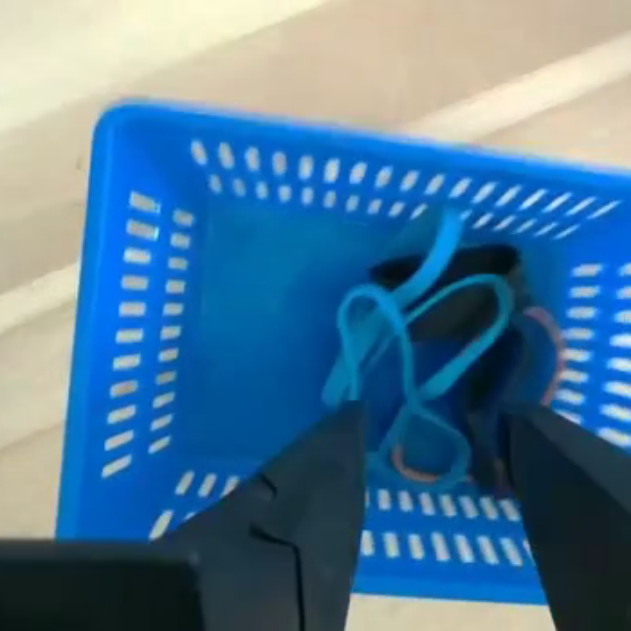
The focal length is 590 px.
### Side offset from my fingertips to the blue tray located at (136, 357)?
7.8 centimeters left

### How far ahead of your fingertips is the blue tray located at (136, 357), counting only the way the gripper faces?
roughly 5.0 centimeters

